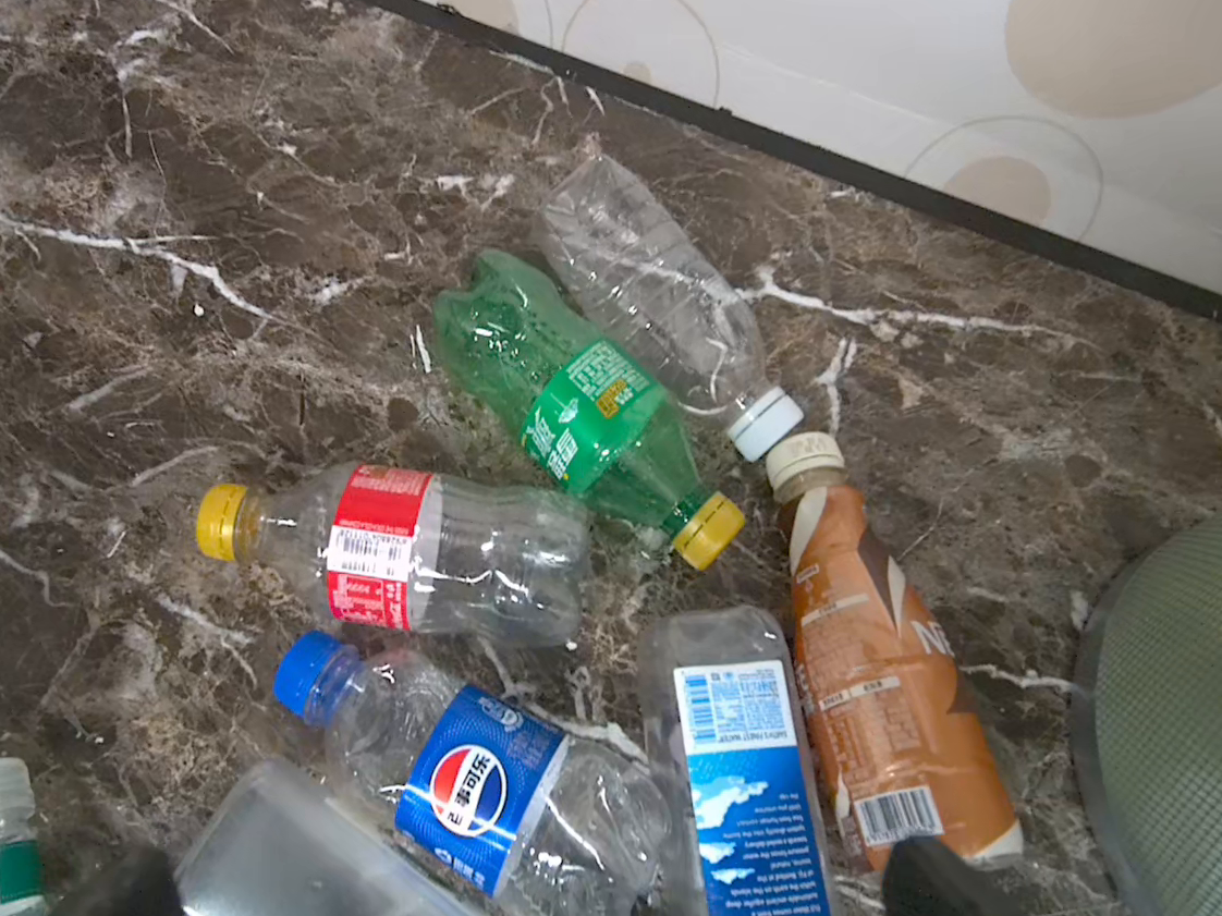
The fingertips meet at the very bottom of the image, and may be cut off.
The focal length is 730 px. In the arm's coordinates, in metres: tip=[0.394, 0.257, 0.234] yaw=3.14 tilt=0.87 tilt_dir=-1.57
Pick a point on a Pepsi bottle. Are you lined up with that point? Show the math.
Pepsi bottle: at (513, 803)
Going straight down, the gripper lands at: (527, 830)
Offset right in the picture ≈ -0.005 m
Offset up in the picture ≈ 0.008 m
Picture right, in the arm's axes = (cos(yaw), sin(yaw)) = (cos(3.14), sin(3.14)) = (-1.000, 0.002)
Picture up, in the arm's axes = (-sin(yaw), cos(yaw)) = (-0.002, -1.000)
Move = offset right × picture right + offset up × picture up = -0.005 × (-1.000, 0.002) + 0.008 × (-0.002, -1.000) = (0.005, -0.008) m
New position = tip + move = (0.394, 0.257) + (0.005, -0.008) = (0.399, 0.249) m
Length of the move = √(0.005² + (-0.008)²) = 0.009 m
Lined up (within 0.02 m)? 0.009 < 0.02, so yes
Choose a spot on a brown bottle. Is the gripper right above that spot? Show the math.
Brown bottle: at (897, 739)
Going straight down, the gripper lands at: (527, 830)
Offset right in the picture ≈ 0.129 m
Offset up in the picture ≈ 0.026 m
Picture right, in the arm's axes = (cos(yaw), sin(yaw)) = (cos(3.14), sin(3.14)) = (-1.000, 0.002)
Picture up, in the arm's axes = (-sin(yaw), cos(yaw)) = (-0.002, -1.000)
Move = offset right × picture right + offset up × picture up = 0.129 × (-1.000, 0.002) + 0.026 × (-0.002, -1.000) = (-0.129, -0.026) m
New position = tip + move = (0.394, 0.257) + (-0.129, -0.026) = (0.265, 0.231) m
Length of the move = √((-0.129)² + (-0.026)²) = 0.132 m
Lined up (within 0.02 m)? 0.132 ≥ 0.02, so no
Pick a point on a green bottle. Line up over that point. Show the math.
Green bottle: at (585, 407)
Going straight down, the gripper lands at: (527, 830)
Offset right in the picture ≈ 0.024 m
Offset up in the picture ≈ 0.146 m
Picture right, in the arm's axes = (cos(yaw), sin(yaw)) = (cos(3.14), sin(3.14)) = (-1.000, 0.002)
Picture up, in the arm's axes = (-sin(yaw), cos(yaw)) = (-0.002, -1.000)
Move = offset right × picture right + offset up × picture up = 0.024 × (-1.000, 0.002) + 0.146 × (-0.002, -1.000) = (-0.024, -0.146) m
New position = tip + move = (0.394, 0.257) + (-0.024, -0.146) = (0.370, 0.111) m
Length of the move = √((-0.024)² + (-0.146)²) = 0.148 m
Lined up before moving (within 0.02 m)? 0.148 ≥ 0.02, so no
